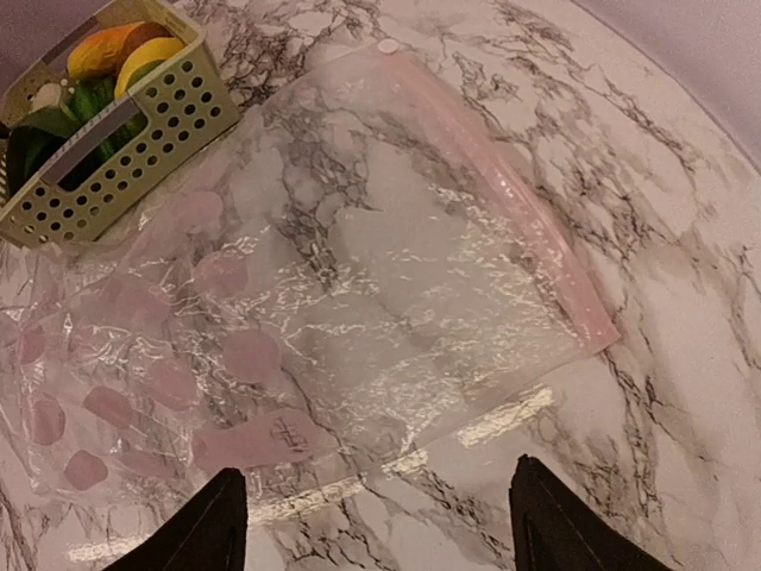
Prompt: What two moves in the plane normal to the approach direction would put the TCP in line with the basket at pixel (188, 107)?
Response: Aligning the claw with the basket in the tool frame takes 130 mm left and 88 mm up.

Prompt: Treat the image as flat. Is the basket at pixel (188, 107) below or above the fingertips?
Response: In the image, the basket at pixel (188, 107) is above the fingertips.

